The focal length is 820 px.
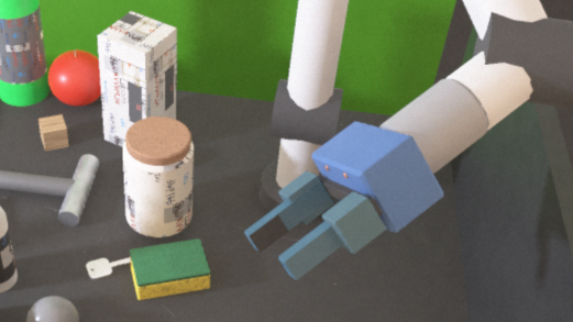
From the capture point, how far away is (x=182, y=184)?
0.975m

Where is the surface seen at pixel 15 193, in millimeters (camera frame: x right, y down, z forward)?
(-356, 43, 1056)

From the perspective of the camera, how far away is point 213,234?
1.038 metres

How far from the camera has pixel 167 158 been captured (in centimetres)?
93.8

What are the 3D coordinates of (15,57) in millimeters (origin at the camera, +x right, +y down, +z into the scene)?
(-382, -146, 1136)

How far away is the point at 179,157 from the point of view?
0.949 m

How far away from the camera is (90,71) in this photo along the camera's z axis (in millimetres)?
1162

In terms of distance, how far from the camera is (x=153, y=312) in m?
0.936

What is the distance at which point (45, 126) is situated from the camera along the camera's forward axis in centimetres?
111.2

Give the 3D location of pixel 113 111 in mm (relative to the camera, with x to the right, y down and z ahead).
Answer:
(-237, -68, 1109)

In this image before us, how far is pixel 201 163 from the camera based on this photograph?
1.137 m

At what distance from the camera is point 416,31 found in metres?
1.458

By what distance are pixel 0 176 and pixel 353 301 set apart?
480mm

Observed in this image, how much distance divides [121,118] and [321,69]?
319 millimetres
